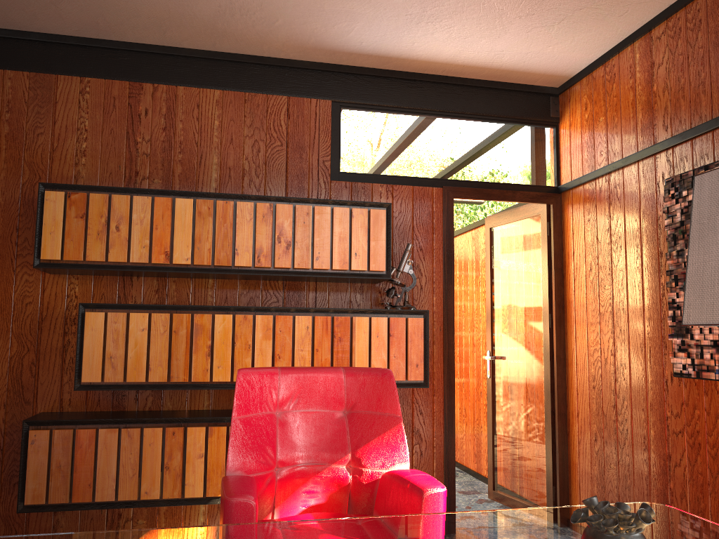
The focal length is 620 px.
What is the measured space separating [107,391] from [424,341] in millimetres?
1589

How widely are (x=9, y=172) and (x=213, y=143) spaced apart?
1.00 meters

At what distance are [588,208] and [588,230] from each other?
12 cm

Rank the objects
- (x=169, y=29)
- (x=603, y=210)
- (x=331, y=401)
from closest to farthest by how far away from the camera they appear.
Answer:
1. (x=331, y=401)
2. (x=169, y=29)
3. (x=603, y=210)

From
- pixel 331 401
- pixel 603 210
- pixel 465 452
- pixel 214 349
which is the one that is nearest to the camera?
pixel 331 401

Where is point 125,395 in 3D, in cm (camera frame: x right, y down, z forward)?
(-116, 62, 308)

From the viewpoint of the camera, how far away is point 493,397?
419cm

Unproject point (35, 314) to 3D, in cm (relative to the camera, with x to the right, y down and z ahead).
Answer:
(-158, 22, 303)

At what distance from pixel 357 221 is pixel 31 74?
1799 mm

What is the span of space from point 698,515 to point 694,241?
1978mm

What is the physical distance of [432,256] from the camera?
350 cm

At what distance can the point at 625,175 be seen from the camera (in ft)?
10.3

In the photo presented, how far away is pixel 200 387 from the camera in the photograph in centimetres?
288

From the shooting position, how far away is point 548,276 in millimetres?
3723

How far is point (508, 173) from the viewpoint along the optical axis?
3687 mm

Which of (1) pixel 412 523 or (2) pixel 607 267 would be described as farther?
(2) pixel 607 267

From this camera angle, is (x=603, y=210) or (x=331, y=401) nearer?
(x=331, y=401)

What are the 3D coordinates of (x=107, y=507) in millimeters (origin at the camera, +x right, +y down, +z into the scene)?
(-1110, 1045, 2739)

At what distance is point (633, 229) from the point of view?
305 centimetres

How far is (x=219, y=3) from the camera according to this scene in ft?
9.37

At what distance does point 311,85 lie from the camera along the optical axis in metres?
3.45

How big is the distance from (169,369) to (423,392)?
1.36 m

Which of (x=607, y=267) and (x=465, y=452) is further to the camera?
(x=465, y=452)
